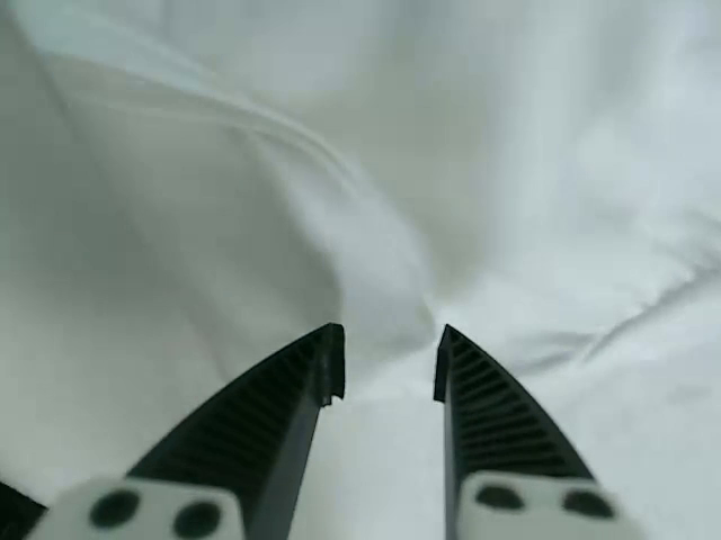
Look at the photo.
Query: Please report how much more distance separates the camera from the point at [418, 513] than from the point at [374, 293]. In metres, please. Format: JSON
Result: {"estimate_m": 0.047}
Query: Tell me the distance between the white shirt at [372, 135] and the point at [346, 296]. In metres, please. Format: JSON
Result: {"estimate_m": 0.043}
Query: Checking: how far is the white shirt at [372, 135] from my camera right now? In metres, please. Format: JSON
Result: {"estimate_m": 0.111}
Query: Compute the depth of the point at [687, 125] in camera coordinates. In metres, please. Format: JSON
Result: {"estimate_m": 0.107}
